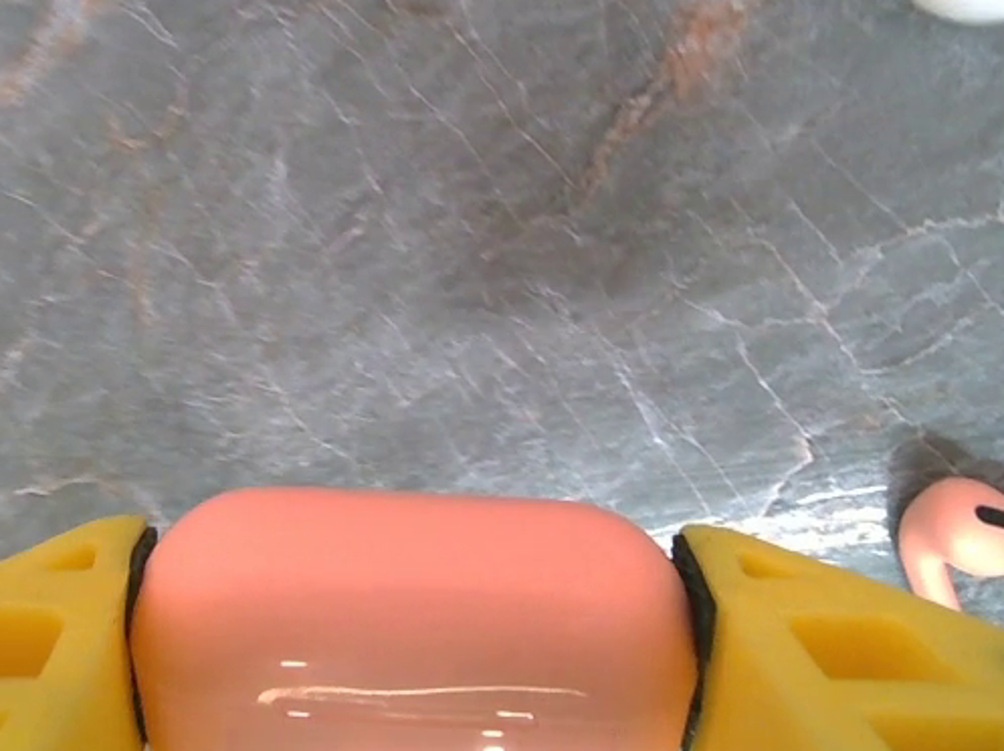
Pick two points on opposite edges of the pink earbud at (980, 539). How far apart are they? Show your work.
Physical size ≈ 1.6 cm
Edges: (954, 477), (995, 574)
Size in the image = √((995 − 954)² + (574 − 477)²) = 105 px
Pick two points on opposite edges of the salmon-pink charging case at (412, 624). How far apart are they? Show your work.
Physical size ≈ 5.3 cm
Edges: (134, 624), (689, 624)
Size in the image = 689 − 134 = 555 px
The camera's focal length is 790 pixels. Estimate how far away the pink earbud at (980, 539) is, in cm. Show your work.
Distance = focal length × physical size ÷ size in the image = 790 × 1.6 ÷ 105 = 12.0 cm
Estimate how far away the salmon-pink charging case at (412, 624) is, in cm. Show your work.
Distance = focal length × physical size ÷ size in the image = 790 × 5.3 ÷ 555 = 7.5 cm
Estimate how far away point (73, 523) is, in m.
0.192
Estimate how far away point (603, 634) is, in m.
0.071
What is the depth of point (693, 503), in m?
0.149
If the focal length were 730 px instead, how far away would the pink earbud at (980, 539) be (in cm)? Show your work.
Distance = focal length × physical size ÷ size in the image = 730 × 1.6 ÷ 105 = 11.1 cm
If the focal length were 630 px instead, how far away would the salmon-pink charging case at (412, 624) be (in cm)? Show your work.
Distance = focal length × physical size ÷ size in the image = 630 × 5.3 ÷ 555 = 6.0 cm
